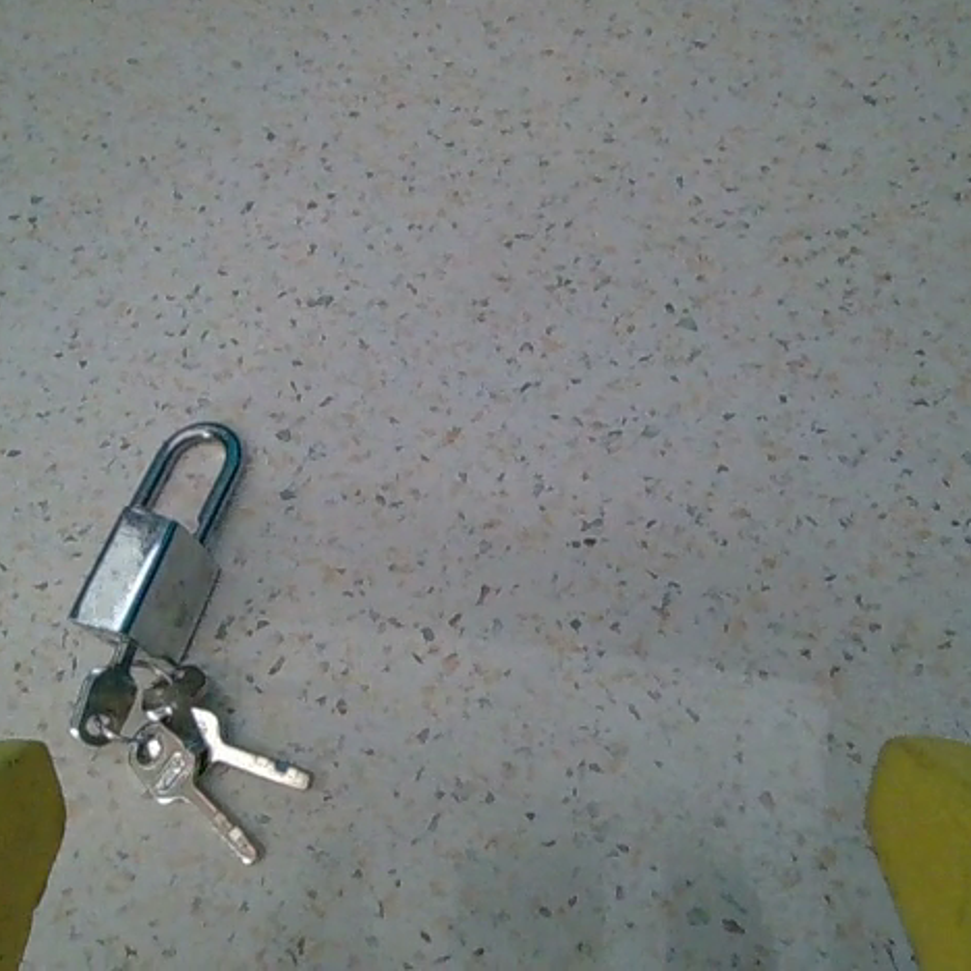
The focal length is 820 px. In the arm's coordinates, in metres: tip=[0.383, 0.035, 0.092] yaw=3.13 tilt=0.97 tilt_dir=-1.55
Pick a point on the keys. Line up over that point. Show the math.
Keys: pixel (187, 747)
Where the gripper would land: (484, 848)
Gap right in the image ≈ -0.063 m
Gap up in the image ≈ 0.020 m
Image right, in the arm's axes = (cos(yaw), sin(yaw)) = (cos(3.13), sin(3.13)) = (-1.000, 0.012)
Image up, in the arm's axes = (-sin(yaw), cos(yaw)) = (-0.012, -1.000)
Move = gap right × image right + gap up × image up = -0.063 × (-1.000, 0.012) + 0.020 × (-0.012, -1.000) = (0.063, -0.021) m
Target = tip + move = (0.383, 0.035) + (0.063, -0.021) = (0.446, 0.014) m
Length of the move = √(0.063² + (-0.021)²) = 0.066 m
Lined up already (within 0.02 m)? 0.066 ≥ 0.02, so no
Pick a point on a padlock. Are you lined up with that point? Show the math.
Padlock: pixel (156, 567)
Where the gripper would land: (484, 848)
Gap right in the image ≈ -0.066 m
Gap up in the image ≈ 0.051 m
Image right, in the arm's axes = (cos(yaw), sin(yaw)) = (cos(3.13), sin(3.13)) = (-1.000, 0.012)
Image up, in the arm's axes = (-sin(yaw), cos(yaw)) = (-0.012, -1.000)
Move = gap right × image right + gap up × image up = -0.066 × (-1.000, 0.012) + 0.051 × (-0.012, -1.000) = (0.065, -0.052) m
Target = tip + move = (0.383, 0.035) + (0.065, -0.052) = (0.448, -0.017) m
Length of the move = √(0.065² + (-0.052)²) = 0.083 m
Lined up (within 0.02 m)? 0.083 ≥ 0.02, so no
